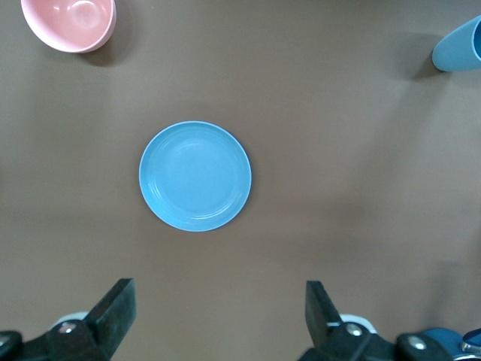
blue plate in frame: 1.
